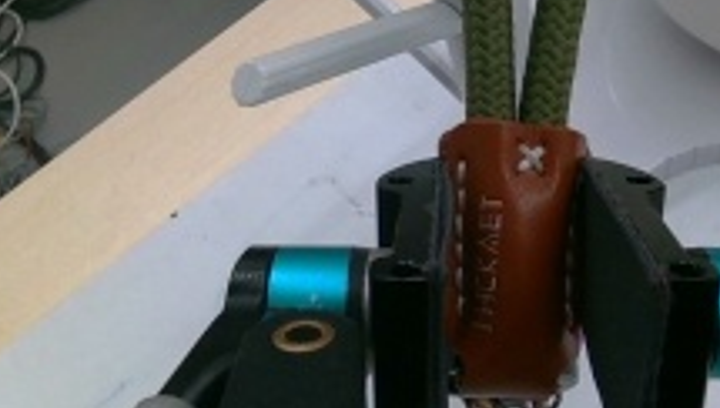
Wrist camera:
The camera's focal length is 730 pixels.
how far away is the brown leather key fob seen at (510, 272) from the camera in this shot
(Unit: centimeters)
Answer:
9.3 cm
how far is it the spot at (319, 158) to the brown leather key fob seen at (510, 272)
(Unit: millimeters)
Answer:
215 mm
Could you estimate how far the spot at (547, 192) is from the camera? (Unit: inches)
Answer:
3.7 in
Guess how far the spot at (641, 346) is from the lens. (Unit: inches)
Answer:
2.9 in
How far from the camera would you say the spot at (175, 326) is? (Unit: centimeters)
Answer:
29.0 cm
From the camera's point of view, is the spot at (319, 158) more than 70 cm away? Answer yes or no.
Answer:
No
